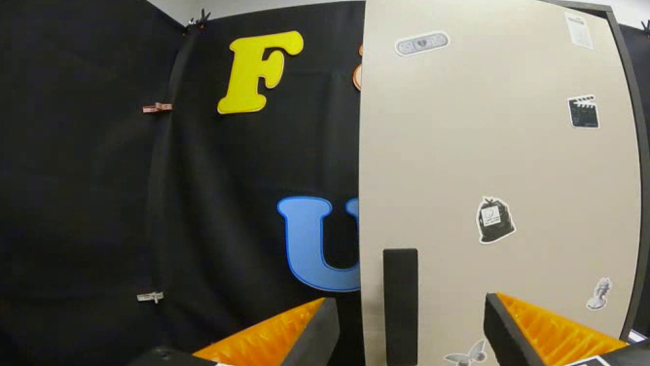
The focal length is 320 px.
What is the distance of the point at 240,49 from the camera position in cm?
91.3

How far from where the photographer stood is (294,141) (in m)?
0.833

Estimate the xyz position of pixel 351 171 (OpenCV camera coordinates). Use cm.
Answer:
(6.5, -3.2, 78.8)

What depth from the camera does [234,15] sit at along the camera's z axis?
3.125ft

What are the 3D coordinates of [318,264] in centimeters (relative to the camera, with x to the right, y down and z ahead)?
(-2.3, 23.2, 78.0)

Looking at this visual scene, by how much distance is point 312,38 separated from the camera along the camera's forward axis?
0.860 meters

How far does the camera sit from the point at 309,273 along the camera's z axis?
2.567 ft

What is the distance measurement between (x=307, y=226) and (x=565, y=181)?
62.3 cm

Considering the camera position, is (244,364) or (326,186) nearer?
(244,364)

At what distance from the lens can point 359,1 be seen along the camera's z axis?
843 mm

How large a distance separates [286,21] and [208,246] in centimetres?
79.7

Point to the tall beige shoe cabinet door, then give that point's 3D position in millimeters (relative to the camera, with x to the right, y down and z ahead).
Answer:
(498,171), at (164, -11, 272)

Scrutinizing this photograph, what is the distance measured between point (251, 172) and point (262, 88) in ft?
0.907

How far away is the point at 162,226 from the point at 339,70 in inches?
28.73

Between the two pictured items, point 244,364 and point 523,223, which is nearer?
point 244,364

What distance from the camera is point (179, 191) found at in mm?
886

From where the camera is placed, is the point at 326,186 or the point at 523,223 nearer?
the point at 523,223

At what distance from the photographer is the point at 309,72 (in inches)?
33.33
